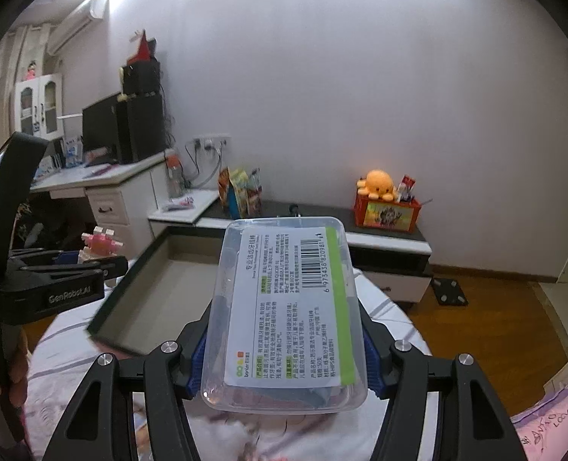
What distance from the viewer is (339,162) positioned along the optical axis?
120.9 cm

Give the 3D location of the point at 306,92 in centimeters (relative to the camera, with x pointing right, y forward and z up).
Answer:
(11.7, 105.2, 71.2)

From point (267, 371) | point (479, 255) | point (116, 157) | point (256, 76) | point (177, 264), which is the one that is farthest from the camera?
point (479, 255)

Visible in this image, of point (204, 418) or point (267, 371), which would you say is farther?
point (204, 418)

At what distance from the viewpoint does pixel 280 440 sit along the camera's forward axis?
0.143m

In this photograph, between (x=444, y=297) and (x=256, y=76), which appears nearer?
(x=256, y=76)

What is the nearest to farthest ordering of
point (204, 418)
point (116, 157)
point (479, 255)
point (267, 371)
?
point (267, 371), point (204, 418), point (116, 157), point (479, 255)

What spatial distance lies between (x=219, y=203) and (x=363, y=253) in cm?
83.6

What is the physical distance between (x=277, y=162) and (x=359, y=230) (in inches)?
22.68

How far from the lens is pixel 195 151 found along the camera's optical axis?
129.0cm

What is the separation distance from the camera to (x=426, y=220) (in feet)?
4.145

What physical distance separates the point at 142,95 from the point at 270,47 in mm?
717

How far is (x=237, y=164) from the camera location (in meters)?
1.305

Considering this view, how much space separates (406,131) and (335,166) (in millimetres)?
452

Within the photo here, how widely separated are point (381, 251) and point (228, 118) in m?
1.058

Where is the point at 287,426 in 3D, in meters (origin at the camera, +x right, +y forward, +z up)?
(0.003, 0.156, -0.177)

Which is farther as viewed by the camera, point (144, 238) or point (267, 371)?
point (144, 238)

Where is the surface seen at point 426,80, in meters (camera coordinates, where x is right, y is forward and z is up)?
(0.753, 0.876, 0.811)

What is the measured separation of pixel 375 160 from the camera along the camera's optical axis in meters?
1.165

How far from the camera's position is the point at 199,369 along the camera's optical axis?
0.234 feet

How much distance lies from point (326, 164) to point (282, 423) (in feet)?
3.992

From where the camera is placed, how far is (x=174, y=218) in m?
1.103

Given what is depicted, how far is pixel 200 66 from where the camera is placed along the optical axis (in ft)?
3.379
